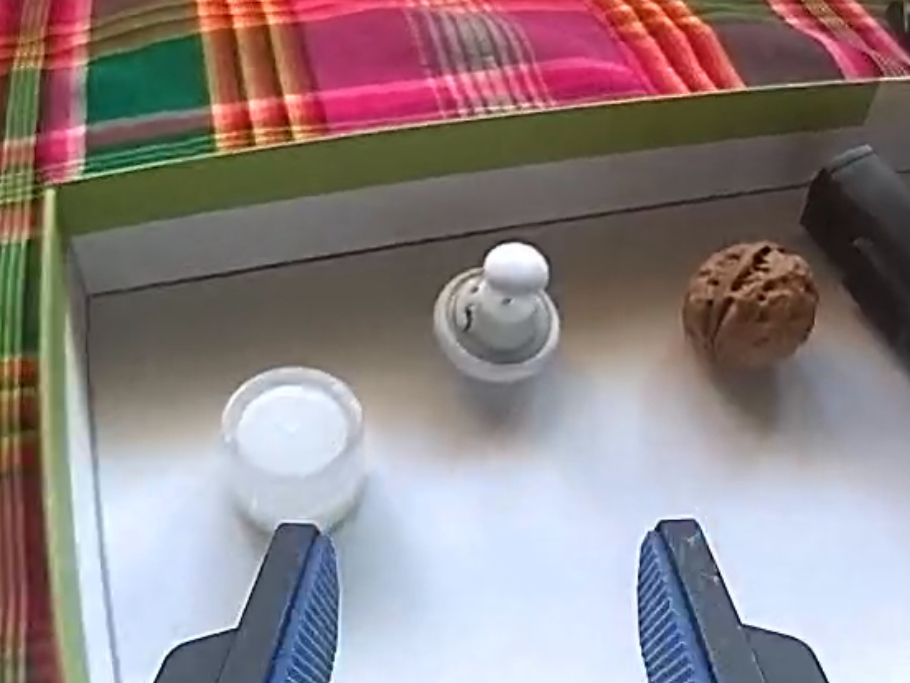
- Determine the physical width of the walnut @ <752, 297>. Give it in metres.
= 0.029
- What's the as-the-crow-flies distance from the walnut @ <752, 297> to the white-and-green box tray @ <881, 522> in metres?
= 0.055
